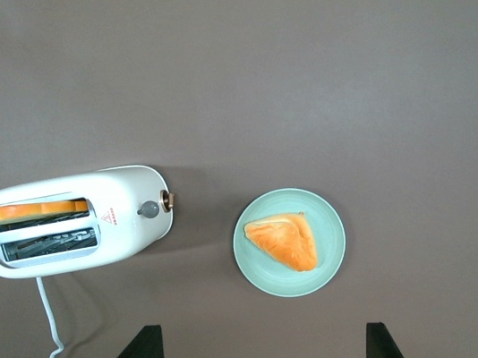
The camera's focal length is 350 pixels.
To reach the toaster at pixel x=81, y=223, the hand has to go left.
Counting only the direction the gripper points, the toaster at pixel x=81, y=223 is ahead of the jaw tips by 12.2 in.
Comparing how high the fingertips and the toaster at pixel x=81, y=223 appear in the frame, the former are lower.
